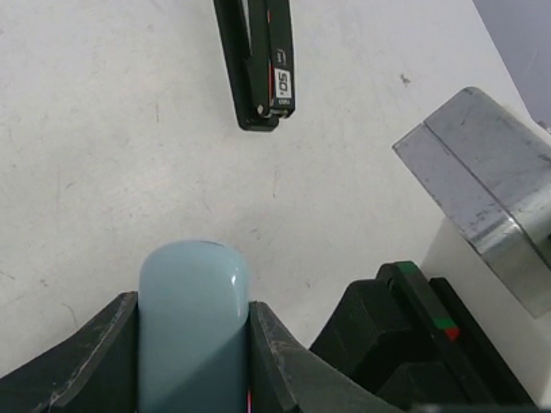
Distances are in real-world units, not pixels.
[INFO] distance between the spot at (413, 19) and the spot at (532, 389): 48.1 centimeters.
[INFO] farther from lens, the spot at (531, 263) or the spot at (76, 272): The spot at (76, 272).
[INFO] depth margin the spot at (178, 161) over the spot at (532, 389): 21.3 centimeters.
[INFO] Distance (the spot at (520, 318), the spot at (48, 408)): 11.1 centimeters.
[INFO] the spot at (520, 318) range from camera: 13.4 centimeters.
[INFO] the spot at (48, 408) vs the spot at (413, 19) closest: The spot at (48, 408).
